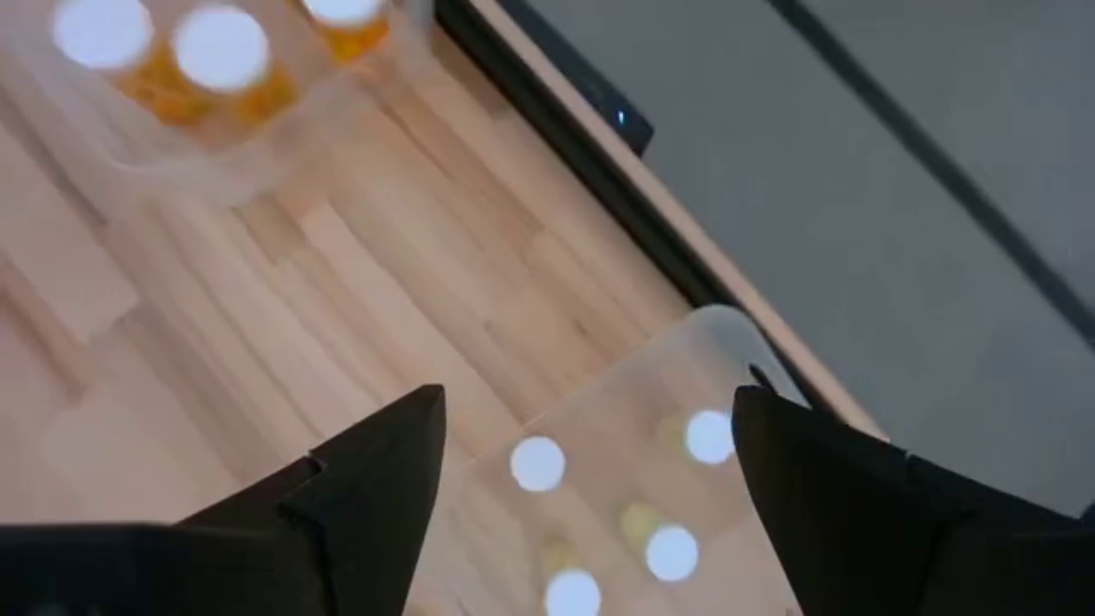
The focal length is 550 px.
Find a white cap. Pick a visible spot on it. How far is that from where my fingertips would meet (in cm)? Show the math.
Where the fingertips would meet: at (600, 403), depth ≈ 10.9 cm
White cap: at (223, 45), depth ≈ 28.3 cm
Ahead = object depth - fingertip depth = 28.3 - 10.9 = 17.4 cm
Right of the fingertips ≈ -17.8 cm
Down from the fingertips ≈ -15.5 cm
Straight-line distance = √(ahead² + right² + down²) = √(17.4² + (-17.8)² + (-15.5)²) = 29.3 cm
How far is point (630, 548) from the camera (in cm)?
33.3
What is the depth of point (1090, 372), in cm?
128.8
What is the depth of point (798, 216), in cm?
127.2
